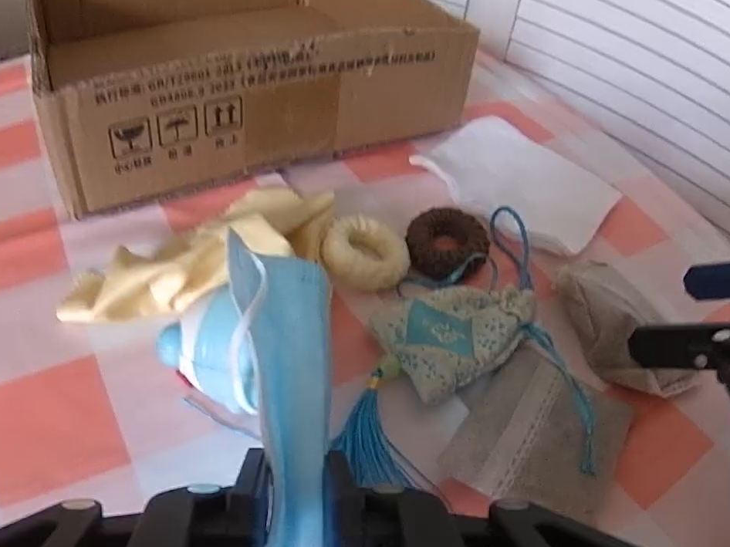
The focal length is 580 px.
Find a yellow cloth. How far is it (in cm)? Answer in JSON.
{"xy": [92, 304], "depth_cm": 23.9}
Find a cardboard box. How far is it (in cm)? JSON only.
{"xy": [177, 74], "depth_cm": 24.7}
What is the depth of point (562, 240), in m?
0.291
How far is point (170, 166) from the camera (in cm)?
28.6
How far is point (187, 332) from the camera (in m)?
0.203
